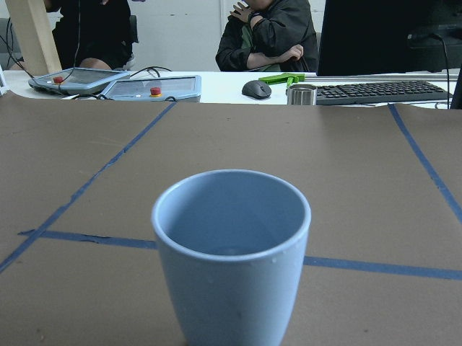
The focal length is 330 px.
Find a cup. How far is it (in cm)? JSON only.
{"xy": [232, 226], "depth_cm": 21.1}
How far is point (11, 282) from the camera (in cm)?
26.5
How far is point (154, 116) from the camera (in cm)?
59.4
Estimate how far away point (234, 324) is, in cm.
15.8
